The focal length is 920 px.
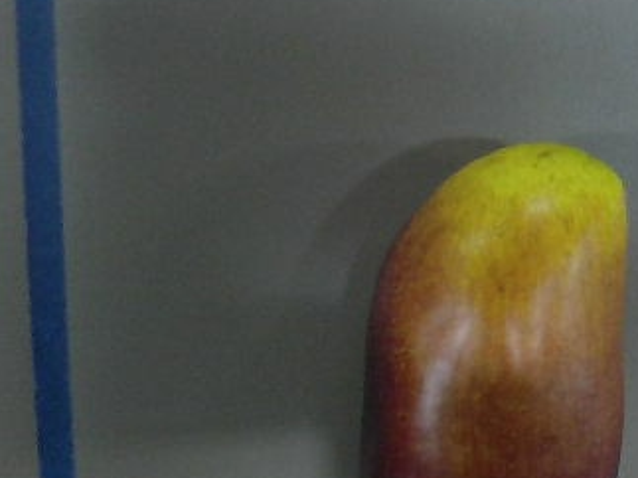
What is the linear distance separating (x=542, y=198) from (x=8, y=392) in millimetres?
154

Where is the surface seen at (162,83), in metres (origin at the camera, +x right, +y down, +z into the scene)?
(-0.041, -0.041, 0.242)

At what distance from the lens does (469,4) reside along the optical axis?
23.9 cm

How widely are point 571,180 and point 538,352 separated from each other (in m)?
0.04

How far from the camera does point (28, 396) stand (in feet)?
0.84

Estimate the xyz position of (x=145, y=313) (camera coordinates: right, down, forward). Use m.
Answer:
(-0.048, 0.020, 0.253)

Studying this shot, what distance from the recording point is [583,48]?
24.1 centimetres

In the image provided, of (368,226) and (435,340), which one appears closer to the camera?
(435,340)

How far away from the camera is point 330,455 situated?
262 mm

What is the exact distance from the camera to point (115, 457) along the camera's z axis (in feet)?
0.86

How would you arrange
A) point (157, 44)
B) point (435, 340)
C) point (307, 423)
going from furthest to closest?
1. point (307, 423)
2. point (157, 44)
3. point (435, 340)

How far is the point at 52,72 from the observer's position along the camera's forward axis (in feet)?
0.79

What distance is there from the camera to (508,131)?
0.24 metres

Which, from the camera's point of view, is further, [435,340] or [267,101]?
[267,101]

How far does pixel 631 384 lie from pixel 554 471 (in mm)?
59

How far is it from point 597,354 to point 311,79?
101 mm

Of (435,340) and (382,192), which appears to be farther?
(382,192)

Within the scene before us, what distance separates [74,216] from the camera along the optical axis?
24.8 centimetres

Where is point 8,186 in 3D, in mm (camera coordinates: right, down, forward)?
(-82, -14, 246)

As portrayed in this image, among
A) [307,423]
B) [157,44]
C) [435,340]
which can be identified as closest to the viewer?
[435,340]

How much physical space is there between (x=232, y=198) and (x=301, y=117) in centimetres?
2.9

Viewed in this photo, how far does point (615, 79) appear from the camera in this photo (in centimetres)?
24.3
